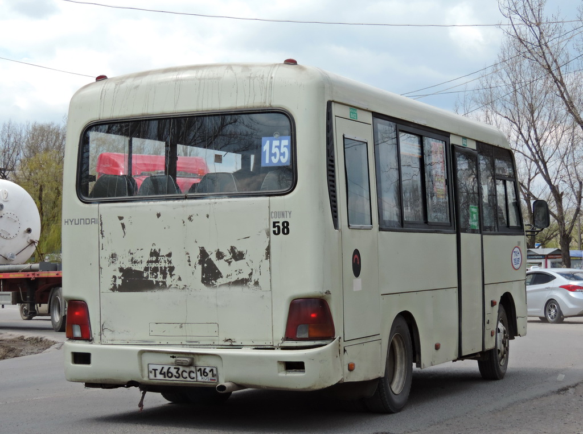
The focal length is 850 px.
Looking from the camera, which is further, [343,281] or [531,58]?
[531,58]

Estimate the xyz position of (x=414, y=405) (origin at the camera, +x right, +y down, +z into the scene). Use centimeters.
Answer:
(123, 189, 847)

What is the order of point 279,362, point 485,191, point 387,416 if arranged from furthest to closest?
point 485,191 → point 387,416 → point 279,362

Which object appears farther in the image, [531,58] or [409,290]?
[531,58]

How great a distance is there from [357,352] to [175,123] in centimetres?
248

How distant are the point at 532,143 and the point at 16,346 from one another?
2695 centimetres

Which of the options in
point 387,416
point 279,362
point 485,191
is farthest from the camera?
point 485,191

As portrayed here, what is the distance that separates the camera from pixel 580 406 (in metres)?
8.54

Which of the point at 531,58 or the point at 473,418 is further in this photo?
the point at 531,58

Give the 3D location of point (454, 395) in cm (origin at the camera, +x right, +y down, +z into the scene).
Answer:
(180, 198, 938)

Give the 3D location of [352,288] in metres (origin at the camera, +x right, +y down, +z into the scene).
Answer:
(0.51, 0.59, 6.98)

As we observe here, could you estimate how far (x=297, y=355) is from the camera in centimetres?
648

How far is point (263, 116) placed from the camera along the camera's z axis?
6.89m

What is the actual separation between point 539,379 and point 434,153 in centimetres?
366

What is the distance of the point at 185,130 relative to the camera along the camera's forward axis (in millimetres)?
7176

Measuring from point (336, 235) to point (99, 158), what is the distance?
2305mm

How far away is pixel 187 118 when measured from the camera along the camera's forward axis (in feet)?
23.5

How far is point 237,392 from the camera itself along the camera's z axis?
31.2 ft

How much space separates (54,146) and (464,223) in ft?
176

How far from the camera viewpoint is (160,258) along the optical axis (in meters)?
7.06

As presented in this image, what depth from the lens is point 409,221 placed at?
27.2 ft

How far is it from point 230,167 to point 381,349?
6.88 feet

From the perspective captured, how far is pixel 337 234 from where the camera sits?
22.3 feet
